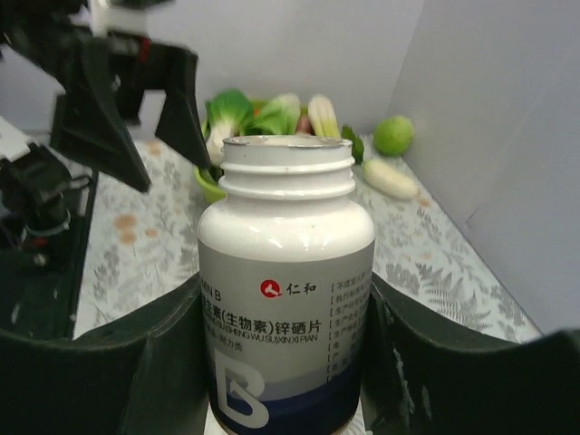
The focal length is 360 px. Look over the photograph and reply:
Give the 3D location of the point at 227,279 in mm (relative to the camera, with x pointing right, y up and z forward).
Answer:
(-15, -14, 85)

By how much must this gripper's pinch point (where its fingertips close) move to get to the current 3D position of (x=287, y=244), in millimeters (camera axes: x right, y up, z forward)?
(1, 14, -72)

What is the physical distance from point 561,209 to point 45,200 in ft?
2.609

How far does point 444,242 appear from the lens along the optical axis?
2.312 feet

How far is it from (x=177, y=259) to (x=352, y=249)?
54.6 centimetres

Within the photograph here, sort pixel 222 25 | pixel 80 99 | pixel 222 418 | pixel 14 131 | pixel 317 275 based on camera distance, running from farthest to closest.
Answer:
pixel 222 25 > pixel 14 131 > pixel 80 99 > pixel 222 418 > pixel 317 275

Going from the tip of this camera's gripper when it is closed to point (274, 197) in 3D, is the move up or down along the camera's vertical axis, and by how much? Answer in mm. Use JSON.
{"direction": "up", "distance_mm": 24}

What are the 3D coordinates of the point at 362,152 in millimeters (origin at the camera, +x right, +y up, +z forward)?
(159, 152, 789)

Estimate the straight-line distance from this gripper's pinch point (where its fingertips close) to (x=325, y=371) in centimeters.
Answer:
6.2

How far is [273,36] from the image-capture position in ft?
2.528

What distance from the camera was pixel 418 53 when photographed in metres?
0.845

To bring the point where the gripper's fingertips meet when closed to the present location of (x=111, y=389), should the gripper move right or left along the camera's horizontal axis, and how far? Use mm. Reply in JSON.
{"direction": "left", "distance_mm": 27}

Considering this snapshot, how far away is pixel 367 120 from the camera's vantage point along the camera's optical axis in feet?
3.260

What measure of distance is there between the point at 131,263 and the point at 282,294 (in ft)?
1.815

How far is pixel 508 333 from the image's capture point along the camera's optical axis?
57.3cm

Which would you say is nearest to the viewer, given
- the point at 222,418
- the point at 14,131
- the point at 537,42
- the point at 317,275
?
the point at 317,275

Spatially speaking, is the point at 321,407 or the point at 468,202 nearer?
the point at 321,407

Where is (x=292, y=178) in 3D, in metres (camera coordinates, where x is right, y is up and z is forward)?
(0.000, 0.009, 0.077)

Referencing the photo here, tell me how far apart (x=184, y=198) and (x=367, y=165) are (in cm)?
39.4

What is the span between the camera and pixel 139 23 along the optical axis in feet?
0.999

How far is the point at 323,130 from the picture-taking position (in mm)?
746

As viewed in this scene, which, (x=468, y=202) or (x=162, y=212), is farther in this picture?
(x=468, y=202)

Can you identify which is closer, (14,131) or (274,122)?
(14,131)

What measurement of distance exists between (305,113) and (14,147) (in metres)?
0.558

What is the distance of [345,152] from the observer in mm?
86

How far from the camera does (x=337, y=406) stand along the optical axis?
101mm

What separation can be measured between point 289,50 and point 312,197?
81.7 centimetres
